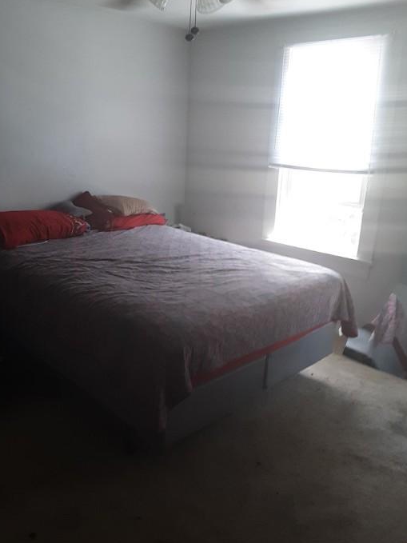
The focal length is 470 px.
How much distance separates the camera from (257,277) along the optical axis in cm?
286

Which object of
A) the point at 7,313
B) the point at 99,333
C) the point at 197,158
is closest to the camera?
the point at 99,333

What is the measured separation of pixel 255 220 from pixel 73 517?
10.2 ft

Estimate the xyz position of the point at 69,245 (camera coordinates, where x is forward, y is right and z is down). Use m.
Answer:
(3.31, -0.94, -0.18)

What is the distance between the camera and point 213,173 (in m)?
4.71

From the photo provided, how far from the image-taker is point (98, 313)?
2.25 metres

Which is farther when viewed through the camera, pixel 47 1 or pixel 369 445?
pixel 47 1

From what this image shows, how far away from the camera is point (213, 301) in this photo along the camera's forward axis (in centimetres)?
242

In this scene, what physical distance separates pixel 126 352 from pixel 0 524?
81 cm

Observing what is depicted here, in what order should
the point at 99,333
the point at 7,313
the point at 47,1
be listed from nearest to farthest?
1. the point at 99,333
2. the point at 7,313
3. the point at 47,1

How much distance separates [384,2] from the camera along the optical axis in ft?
10.8

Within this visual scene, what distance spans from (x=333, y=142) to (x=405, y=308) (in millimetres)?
1404

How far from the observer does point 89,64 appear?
3916 mm

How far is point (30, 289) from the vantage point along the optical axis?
2.62m

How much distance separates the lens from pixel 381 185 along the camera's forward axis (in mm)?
3578

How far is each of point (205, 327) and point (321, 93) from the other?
2.52 m

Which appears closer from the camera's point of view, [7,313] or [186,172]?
[7,313]

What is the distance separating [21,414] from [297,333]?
1583 mm

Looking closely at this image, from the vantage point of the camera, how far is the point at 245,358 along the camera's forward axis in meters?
2.41

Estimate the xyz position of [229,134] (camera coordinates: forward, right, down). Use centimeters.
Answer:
(453, 25, -131)

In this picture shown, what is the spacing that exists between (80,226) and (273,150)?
1.82 metres

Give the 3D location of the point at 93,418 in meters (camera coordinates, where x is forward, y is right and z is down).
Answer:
(2.55, -0.59, 0.79)

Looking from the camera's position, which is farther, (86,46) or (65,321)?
(86,46)
